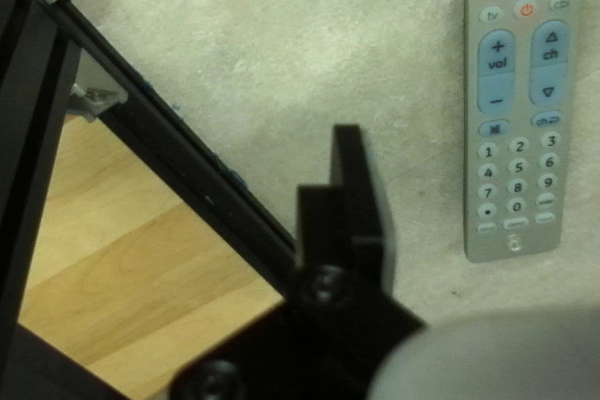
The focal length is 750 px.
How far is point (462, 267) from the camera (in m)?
0.428
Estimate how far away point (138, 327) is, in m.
0.432
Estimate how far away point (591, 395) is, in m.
0.072
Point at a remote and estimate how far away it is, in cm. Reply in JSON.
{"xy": [521, 14], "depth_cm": 30.8}
